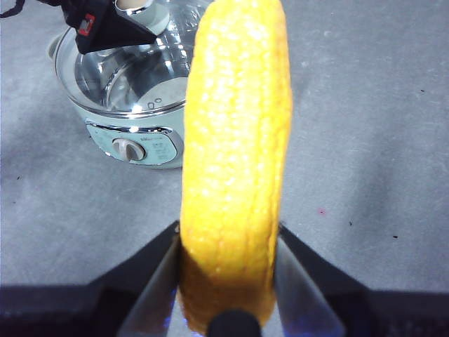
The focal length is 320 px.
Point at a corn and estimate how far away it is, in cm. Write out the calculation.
Pixel: (235, 155)
Edges: (183, 164), (284, 168)
Size in the image = √((284 − 183)² + (168 − 164)²) = 101 px
True size ≈ 3.3 cm
Depth = focal length × true size ÷ size in the image = 320 × 3.3 ÷ 101 = 10.5 cm
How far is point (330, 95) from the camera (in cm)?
50.6
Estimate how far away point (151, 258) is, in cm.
9.4
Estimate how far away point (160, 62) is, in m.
0.502
